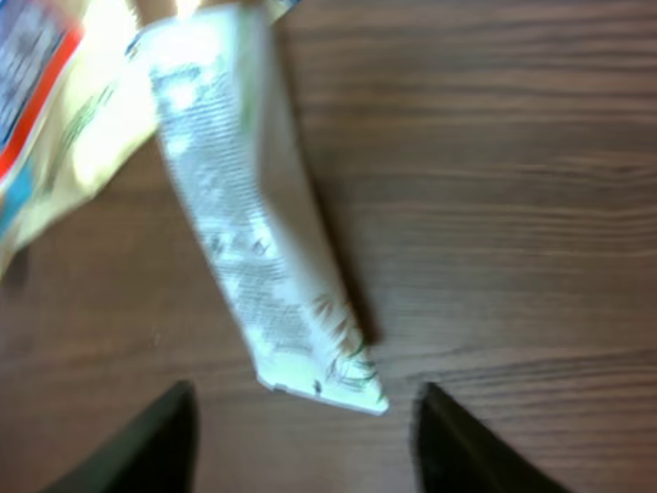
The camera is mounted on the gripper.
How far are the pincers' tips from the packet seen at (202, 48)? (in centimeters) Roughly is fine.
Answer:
Approximately 12 cm
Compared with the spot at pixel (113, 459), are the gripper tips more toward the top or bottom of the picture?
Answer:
Top
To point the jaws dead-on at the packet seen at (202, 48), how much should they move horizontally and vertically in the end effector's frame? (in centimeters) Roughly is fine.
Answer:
Left by 3 cm, then up by 6 cm
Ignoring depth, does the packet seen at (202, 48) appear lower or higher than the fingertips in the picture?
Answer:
Higher
